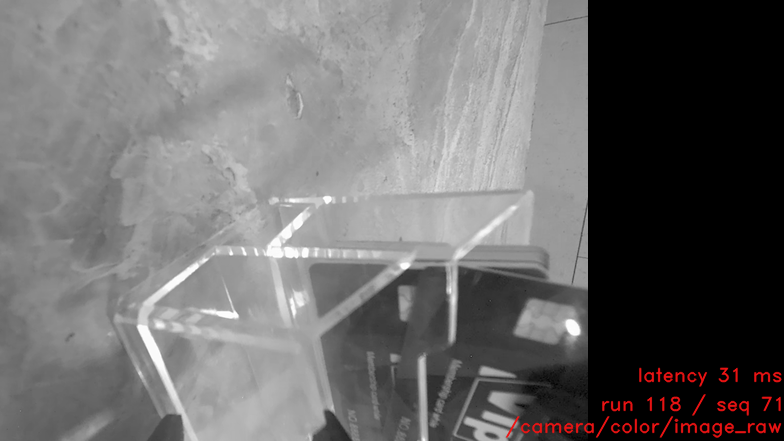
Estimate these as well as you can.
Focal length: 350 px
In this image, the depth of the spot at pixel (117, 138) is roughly three inches.
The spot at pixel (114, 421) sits three inches from the camera.
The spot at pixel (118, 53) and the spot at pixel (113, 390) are three inches apart.
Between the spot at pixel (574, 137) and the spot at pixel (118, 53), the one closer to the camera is the spot at pixel (118, 53).
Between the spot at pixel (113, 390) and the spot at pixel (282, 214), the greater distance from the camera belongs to the spot at pixel (282, 214).
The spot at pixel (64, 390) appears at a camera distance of three inches.
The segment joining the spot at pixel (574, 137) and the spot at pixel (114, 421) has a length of twenty-two inches.
